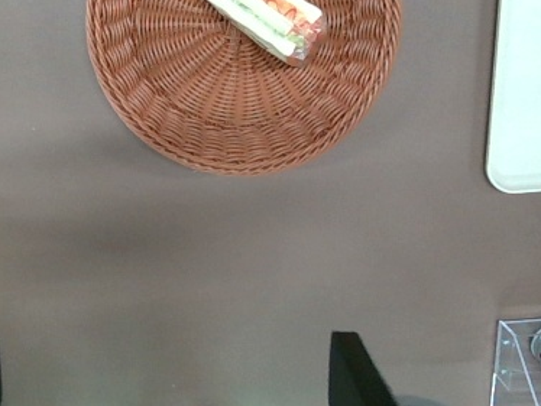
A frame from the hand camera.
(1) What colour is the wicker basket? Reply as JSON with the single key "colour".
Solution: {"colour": "brown"}
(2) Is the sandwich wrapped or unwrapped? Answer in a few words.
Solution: Wrapped in clear plastic
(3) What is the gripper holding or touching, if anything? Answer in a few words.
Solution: Nothing
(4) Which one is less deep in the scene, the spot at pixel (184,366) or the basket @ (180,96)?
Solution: the basket @ (180,96)
